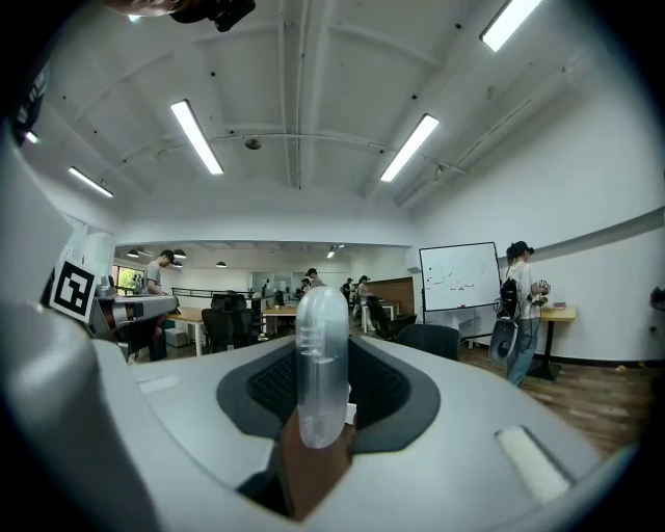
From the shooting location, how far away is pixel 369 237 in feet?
10.725

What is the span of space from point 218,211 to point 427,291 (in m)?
4.058

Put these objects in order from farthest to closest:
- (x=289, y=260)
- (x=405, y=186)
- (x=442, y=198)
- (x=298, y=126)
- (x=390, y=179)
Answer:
(x=289, y=260)
(x=405, y=186)
(x=442, y=198)
(x=390, y=179)
(x=298, y=126)

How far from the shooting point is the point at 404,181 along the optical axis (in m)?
2.892

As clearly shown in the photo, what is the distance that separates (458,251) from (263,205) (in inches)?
139.25

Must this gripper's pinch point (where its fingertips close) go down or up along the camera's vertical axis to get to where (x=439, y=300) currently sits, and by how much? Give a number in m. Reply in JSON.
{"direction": "down", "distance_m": 0.474}

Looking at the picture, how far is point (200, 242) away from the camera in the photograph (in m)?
2.764

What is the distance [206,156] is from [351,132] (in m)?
2.042

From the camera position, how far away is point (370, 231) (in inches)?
129.67

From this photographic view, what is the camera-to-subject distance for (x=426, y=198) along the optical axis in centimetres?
301.1

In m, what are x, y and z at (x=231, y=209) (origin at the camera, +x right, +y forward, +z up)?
(-2.113, 2.834, 1.098)

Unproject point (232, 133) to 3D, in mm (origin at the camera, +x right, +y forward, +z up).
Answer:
(-1602, 1813, 2048)

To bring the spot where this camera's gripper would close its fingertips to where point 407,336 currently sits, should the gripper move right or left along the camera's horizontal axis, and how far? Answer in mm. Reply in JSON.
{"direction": "right", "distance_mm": 354}

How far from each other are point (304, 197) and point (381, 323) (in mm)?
2883

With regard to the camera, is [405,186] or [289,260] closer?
[405,186]

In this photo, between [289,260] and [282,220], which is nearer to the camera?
[282,220]

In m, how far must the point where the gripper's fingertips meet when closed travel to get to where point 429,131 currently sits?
2.128

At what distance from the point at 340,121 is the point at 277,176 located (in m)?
1.749

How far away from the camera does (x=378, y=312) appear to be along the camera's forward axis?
98.46 inches

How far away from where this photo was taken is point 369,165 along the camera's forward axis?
2.621 meters

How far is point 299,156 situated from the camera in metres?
2.311

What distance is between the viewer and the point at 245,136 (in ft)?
4.643

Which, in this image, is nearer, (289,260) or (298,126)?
(298,126)

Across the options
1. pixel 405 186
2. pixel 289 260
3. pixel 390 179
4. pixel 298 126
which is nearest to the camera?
pixel 298 126

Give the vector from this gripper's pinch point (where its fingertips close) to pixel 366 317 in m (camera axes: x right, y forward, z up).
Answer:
(0.871, 3.797, -1.385)

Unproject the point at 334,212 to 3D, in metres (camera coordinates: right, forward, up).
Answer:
(0.021, 3.221, 1.051)

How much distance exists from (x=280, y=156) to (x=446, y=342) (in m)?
3.249
